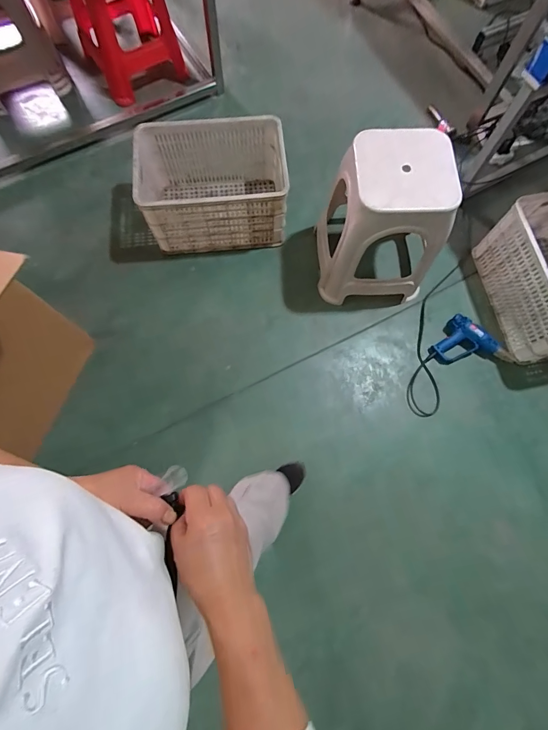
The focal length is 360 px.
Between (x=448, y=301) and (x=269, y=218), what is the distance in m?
0.767

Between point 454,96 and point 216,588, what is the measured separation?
212.2 cm

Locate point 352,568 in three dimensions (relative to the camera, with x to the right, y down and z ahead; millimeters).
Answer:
(256, 668, 1180)

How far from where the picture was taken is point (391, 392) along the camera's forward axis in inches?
52.81

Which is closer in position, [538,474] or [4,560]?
[4,560]

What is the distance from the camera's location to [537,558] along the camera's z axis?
1.090 meters

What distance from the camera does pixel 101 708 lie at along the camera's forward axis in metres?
0.185

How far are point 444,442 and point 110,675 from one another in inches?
50.45

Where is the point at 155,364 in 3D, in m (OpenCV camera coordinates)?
(-0.461, -0.003, 1.405)

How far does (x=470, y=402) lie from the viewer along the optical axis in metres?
1.301

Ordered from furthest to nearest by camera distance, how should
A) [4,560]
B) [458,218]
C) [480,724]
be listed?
[458,218] → [480,724] → [4,560]

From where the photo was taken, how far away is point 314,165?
1699 millimetres

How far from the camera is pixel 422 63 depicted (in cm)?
161.5

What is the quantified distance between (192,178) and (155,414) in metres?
1.002

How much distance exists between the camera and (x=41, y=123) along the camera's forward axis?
1.663 m

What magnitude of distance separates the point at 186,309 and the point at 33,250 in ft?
2.112

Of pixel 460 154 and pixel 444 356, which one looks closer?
pixel 444 356

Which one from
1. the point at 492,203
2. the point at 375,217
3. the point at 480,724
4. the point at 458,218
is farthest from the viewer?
the point at 492,203

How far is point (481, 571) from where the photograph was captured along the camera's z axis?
44.10 inches

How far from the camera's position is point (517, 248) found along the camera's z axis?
4.213 ft

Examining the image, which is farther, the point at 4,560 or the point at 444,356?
the point at 444,356

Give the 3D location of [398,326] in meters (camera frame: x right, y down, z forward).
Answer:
(0.482, -0.147, 1.395)

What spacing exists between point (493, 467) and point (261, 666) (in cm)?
121.6
